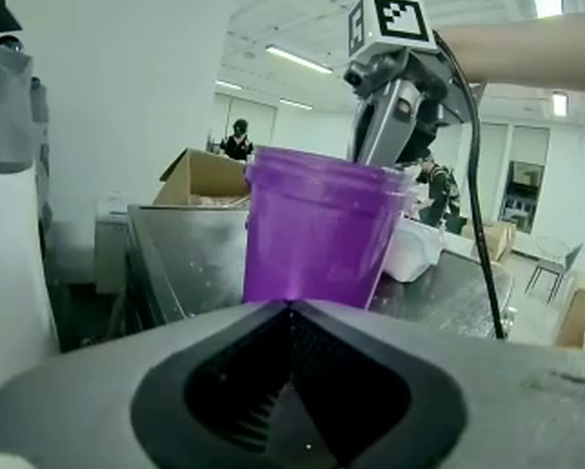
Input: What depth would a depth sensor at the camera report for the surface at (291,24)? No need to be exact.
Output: 2.7m
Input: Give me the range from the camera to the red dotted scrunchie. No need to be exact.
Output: not in view
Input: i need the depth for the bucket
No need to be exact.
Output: 0.2m
